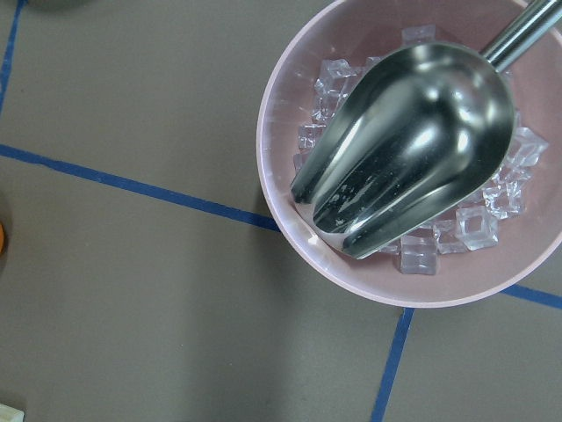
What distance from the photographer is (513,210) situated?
11.09 inches

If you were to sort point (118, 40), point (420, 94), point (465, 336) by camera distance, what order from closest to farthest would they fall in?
1. point (420, 94)
2. point (465, 336)
3. point (118, 40)

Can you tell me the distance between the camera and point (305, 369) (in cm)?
35.0

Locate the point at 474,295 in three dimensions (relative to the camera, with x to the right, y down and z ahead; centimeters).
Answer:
(11.5, 5.2, 24.3)

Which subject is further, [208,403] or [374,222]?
[208,403]

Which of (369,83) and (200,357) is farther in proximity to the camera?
(200,357)

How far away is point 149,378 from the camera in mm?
363

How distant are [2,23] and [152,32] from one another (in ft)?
0.471

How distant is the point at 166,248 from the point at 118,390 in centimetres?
13.8

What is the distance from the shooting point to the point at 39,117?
1.205 feet

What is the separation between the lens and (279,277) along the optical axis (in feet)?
1.149

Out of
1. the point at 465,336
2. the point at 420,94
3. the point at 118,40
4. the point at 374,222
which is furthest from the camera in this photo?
the point at 118,40

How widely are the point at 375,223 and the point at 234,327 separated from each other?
16.3cm

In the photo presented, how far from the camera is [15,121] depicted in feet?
1.213

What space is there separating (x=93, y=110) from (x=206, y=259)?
0.549 feet

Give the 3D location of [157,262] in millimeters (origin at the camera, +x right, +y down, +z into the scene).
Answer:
(-110, 47, 360)

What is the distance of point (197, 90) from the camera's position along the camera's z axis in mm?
353

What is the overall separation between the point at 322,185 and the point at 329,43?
9.7cm

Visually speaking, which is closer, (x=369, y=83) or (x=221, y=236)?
(x=369, y=83)

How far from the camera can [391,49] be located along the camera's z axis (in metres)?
0.301

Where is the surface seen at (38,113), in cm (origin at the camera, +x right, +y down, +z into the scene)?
(-22.1, -8.7, 36.7)

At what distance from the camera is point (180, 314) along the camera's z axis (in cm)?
35.9

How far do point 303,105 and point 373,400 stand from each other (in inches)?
9.88
